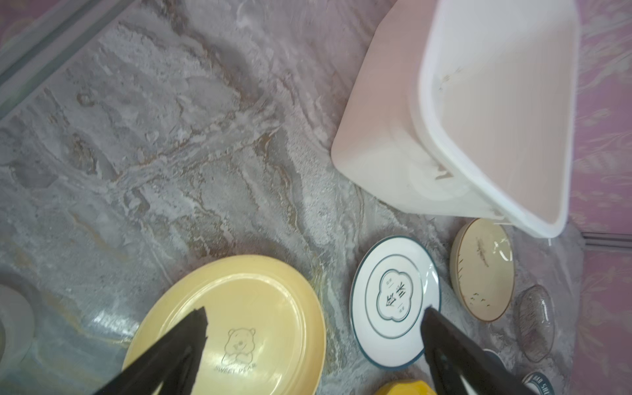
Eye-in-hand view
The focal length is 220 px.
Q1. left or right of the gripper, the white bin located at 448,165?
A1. right

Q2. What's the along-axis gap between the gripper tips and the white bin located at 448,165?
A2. about 9.9 cm

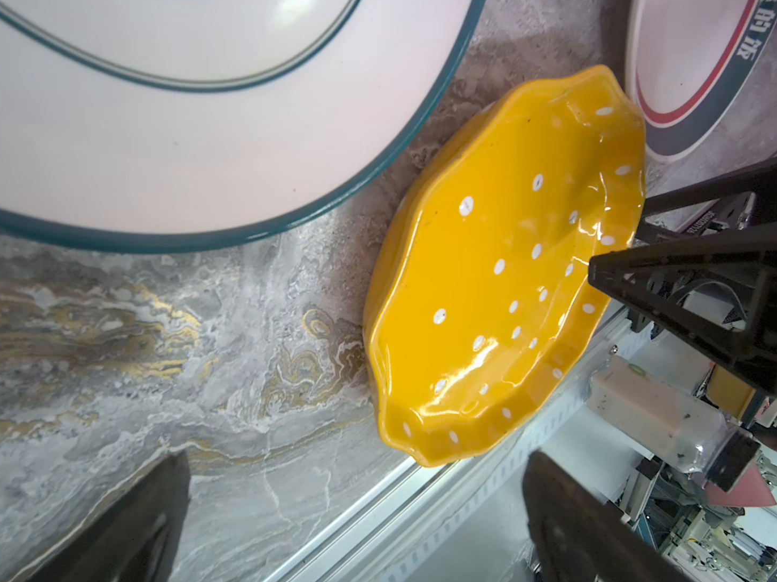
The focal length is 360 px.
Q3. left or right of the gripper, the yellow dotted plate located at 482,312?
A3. right

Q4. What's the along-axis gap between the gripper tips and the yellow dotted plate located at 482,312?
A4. about 9.8 cm

